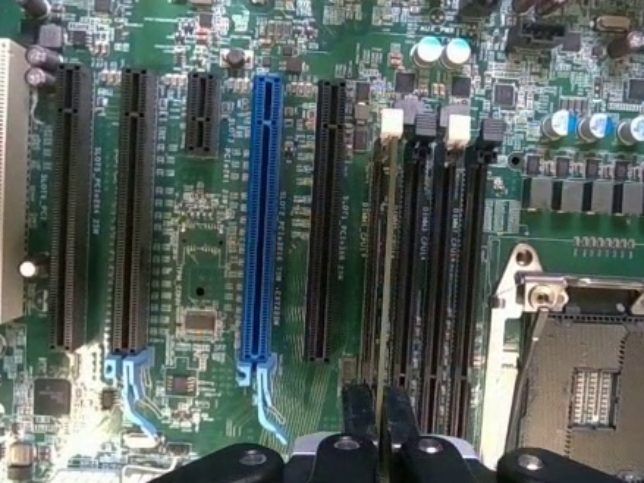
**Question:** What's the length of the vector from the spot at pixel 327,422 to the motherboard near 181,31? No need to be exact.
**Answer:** 14 centimeters

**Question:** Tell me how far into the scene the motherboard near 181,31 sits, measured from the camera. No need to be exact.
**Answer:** 18 centimeters

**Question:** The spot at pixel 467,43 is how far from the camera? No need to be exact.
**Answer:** 19 centimeters

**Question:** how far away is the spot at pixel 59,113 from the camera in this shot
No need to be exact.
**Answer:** 18 centimeters

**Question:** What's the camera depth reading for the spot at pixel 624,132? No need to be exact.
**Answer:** 19 centimeters

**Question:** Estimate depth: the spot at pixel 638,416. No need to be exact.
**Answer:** 20 centimeters

